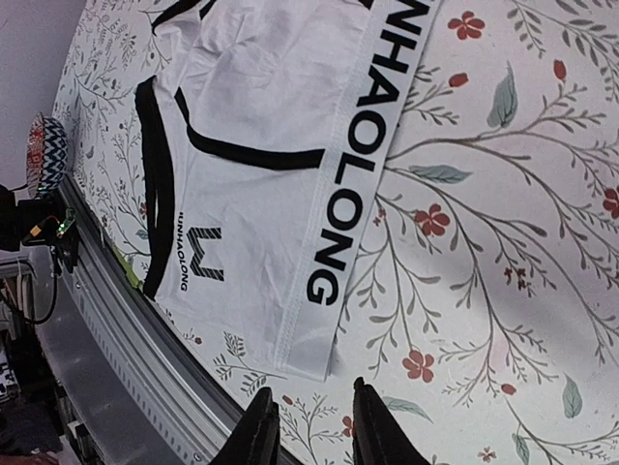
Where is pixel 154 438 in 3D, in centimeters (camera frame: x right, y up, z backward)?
(-19.1, -25.3, -31.6)

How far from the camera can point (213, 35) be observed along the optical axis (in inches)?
8.03

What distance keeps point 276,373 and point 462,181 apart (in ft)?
0.524

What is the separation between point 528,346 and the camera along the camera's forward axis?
123 mm

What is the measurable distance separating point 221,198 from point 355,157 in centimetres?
9.5

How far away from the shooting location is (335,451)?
183 millimetres

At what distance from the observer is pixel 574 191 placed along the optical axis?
10.8 centimetres

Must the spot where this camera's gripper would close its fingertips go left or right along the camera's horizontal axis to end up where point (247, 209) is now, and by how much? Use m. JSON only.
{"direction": "left", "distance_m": 0.040}

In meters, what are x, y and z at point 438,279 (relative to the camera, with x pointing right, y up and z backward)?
(0.059, -0.023, -0.144)

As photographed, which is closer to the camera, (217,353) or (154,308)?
(217,353)

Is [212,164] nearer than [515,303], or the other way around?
[515,303]

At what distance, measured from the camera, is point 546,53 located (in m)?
0.106

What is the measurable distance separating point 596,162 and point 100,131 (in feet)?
1.389

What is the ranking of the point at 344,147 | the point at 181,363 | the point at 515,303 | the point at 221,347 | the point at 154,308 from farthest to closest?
the point at 154,308 > the point at 181,363 > the point at 221,347 > the point at 344,147 > the point at 515,303

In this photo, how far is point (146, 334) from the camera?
285 millimetres

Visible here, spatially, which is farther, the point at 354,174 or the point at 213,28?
the point at 213,28

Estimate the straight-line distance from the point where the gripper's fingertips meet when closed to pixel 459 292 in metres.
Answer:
0.085

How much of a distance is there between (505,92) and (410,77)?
4.6 centimetres

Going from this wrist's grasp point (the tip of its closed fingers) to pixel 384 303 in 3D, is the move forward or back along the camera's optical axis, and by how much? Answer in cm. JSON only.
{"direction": "forward", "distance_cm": 6.6}

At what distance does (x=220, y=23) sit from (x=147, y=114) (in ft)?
0.322

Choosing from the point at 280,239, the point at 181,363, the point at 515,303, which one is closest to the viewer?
the point at 515,303

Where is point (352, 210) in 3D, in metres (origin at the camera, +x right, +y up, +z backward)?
(0.021, 0.010, -0.163)

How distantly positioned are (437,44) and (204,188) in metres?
0.167

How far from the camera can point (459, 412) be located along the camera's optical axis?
14.1 centimetres

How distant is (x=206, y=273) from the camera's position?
8.72 inches

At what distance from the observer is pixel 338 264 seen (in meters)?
0.170

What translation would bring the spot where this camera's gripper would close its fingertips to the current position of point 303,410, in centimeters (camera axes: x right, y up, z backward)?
(-0.7, -6.4, -10.0)
